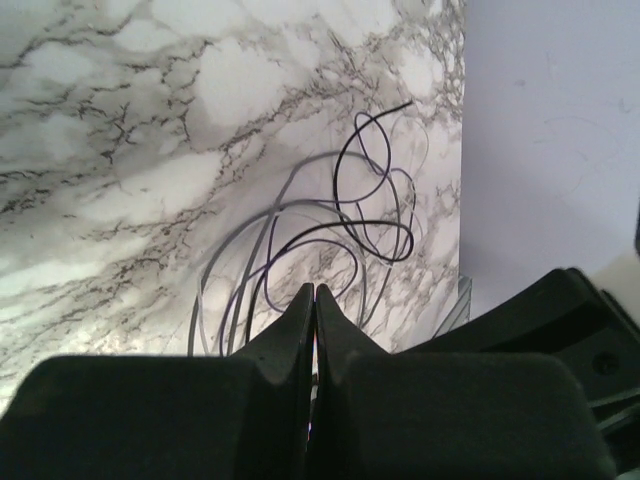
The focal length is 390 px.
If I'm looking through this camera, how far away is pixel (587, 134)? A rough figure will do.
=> 52 cm or so.
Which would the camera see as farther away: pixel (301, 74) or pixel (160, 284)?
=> Pixel (301, 74) is deeper.
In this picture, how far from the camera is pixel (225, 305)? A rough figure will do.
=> 23 cm or so.
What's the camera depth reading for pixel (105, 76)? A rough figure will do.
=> 16 cm from the camera.
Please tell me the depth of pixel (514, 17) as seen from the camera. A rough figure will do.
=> Roughly 51 cm.
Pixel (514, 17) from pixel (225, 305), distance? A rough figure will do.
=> Roughly 54 cm.
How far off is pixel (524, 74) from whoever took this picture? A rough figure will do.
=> Close to 53 cm.
